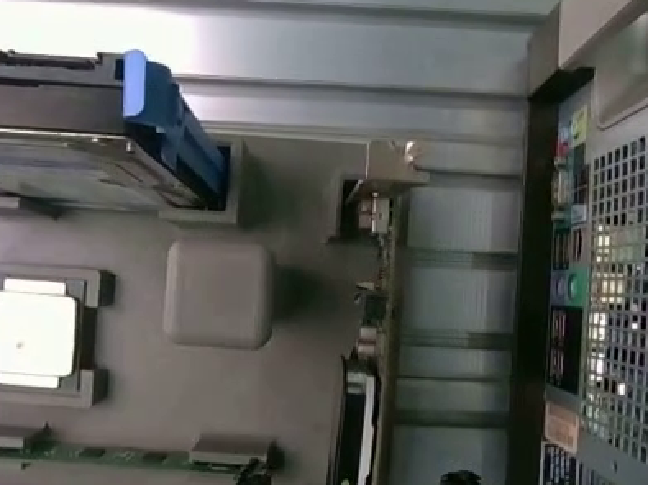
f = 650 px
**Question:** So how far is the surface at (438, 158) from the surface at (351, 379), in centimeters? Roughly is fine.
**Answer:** 14 cm

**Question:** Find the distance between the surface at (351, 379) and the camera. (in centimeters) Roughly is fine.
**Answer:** 24 cm

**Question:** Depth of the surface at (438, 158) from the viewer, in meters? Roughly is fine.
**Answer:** 0.33 m

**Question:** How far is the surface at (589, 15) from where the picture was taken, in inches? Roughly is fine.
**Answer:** 10 in

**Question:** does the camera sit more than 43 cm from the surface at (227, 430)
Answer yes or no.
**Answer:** no

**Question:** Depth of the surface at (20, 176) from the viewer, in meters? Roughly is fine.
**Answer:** 0.23 m

